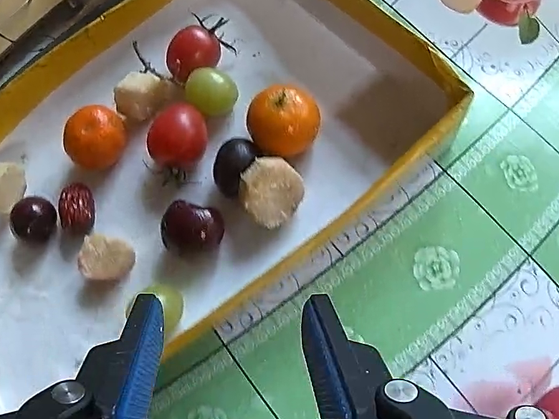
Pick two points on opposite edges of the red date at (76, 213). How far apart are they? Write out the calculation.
Actual size ≈ 2.9 cm
Opposite edges: (76, 182), (76, 236)
Size in pixels = 236 − 182 = 54 px
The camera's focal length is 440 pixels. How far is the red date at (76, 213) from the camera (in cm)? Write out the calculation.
Distance = focal length × actual size / size in pixels = 440 × 2.9 / 54 = 23.6 cm
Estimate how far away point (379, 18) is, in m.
0.19
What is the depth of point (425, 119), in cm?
20.7
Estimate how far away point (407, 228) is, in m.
0.19
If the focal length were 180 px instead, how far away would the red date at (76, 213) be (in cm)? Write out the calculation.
Distance = focal length × actual size / size in pixels = 180 × 2.9 / 54 = 9.7 cm
